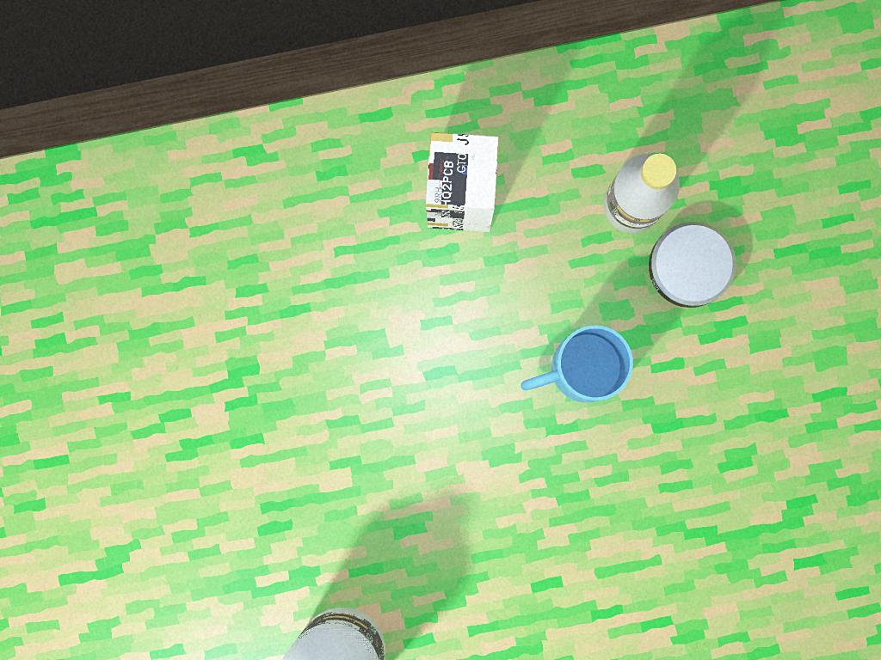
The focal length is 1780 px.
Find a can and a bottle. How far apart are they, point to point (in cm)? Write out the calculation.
Can: at (692, 265), depth ≈ 178.5 cm
Bottle: at (642, 192), depth ≈ 164.8 cm
Offset across the image ≈ 9.0 cm
Depth offset = 178.5 − 164.8 = 13.7 cm
Distance = √(offset across the image² + depth offset²) = √(9.0² + 13.7²) = 16.4 cm
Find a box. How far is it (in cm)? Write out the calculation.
Pixel: (461, 181)
Edges: (428, 180), (495, 184)
Apparent size = √((495 − 428)² + (184 − 180)²) = 67 px
Actual size ≈ 6.2 cm
Depth = focal length × actual size ÷ apparent size = 1780 × 6.2 ÷ 67 = 164.7 cm
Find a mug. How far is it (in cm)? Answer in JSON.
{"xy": [588, 365], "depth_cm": 181.1}
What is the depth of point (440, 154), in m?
1.641
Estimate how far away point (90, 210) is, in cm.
182.6
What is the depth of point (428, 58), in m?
2.761
